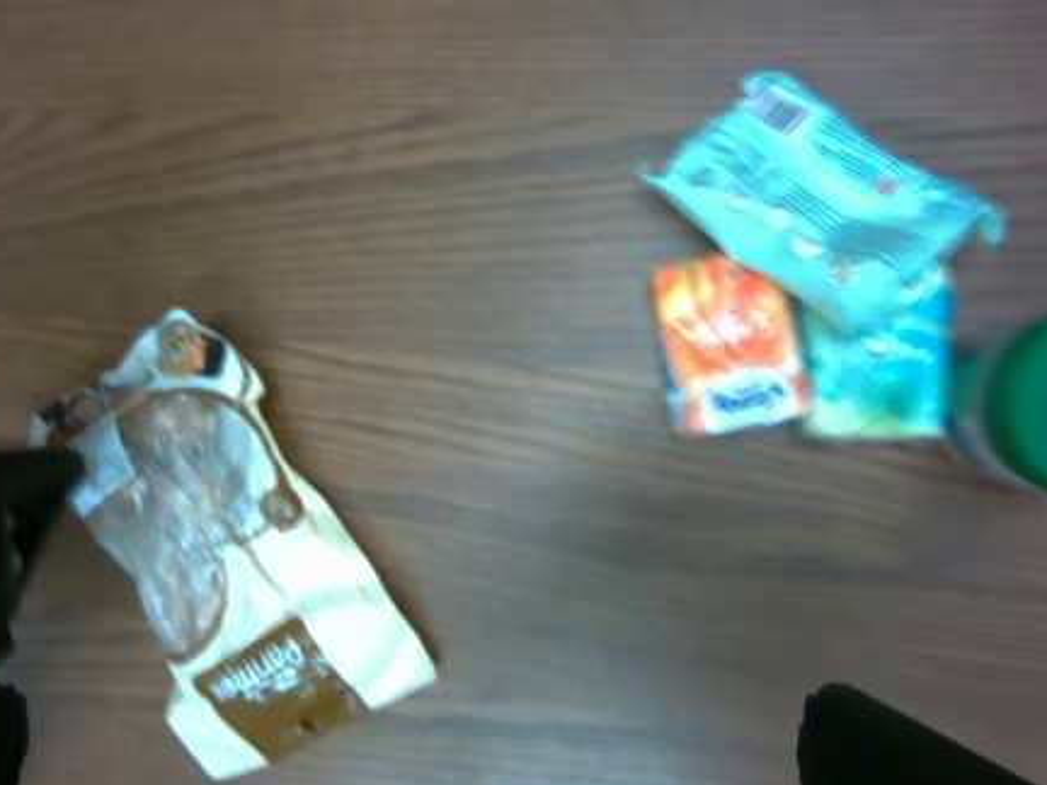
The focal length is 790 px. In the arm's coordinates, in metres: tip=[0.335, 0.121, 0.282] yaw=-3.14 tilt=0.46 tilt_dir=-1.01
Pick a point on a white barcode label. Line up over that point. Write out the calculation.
White barcode label: pixel (781, 112)
Going straight down, the gripper lands at: (581, 480)
Error right in the image ~ 0.081 m
Error up in the image ~ 0.158 m
Image right, in the arm's axes = (cos(yaw), sin(yaw)) = (cos(-3.14), sin(-3.14)) = (-1.000, -0.002)
Image up, in the arm's axes = (-sin(yaw), cos(yaw)) = (0.002, -1.000)
Move = error right * image right + error up * image up = 0.081 * (-1.000, -0.002) + 0.158 * (0.002, -1.000) = (-0.081, -0.158) m
Goal = tip + move = (0.335, 0.121) + (-0.081, -0.158) = (0.254, -0.037) m
Length of the move = sqrt((-0.081)**2 + (-0.158)**2) = 0.178 m
Lined up to begin with (within 0.02 m)? 0.178 >= 0.02, so no
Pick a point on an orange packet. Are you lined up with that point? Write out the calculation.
Orange packet: pixel (737, 388)
Going straight down, the gripper lands at: (581, 480)
Error right in the image ~ 0.066 m
Error up in the image ~ 0.044 m
Image right, in the arm's axes = (cos(yaw), sin(yaw)) = (cos(-3.14), sin(-3.14)) = (-1.000, -0.002)
Image up, in the arm's axes = (-sin(yaw), cos(yaw)) = (0.002, -1.000)
Move = error right * image right + error up * image up = 0.066 * (-1.000, -0.002) + 0.044 * (0.002, -1.000) = (-0.066, -0.044) m
Goal = tip + move = (0.335, 0.121) + (-0.066, -0.044) = (0.269, 0.077) m
Length of the move = sqrt((-0.066)**2 + (-0.044)**2) = 0.079 m
Lined up (within 0.02 m)? 0.079 >= 0.02, so no
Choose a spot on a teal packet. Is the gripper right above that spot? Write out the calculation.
Teal packet: pixel (825, 214)
Going straight down, the gripper lands at: (581, 480)
Error right in the image ~ 0.094 m
Error up in the image ~ 0.112 m
Image right, in the arm's axes = (cos(yaw), sin(yaw)) = (cos(-3.14), sin(-3.14)) = (-1.000, -0.002)
Image up, in the arm's axes = (-sin(yaw), cos(yaw)) = (0.002, -1.000)
Move = error right * image right + error up * image up = 0.094 * (-1.000, -0.002) + 0.112 * (0.002, -1.000) = (-0.094, -0.112) m
Goal = tip + move = (0.335, 0.121) + (-0.094, -0.112) = (0.241, 0.009) m
Length of the move = sqrt((-0.094)**2 + (-0.112)**2) = 0.146 m
Lined up (within 0.02 m)? 0.146 >= 0.02, so no
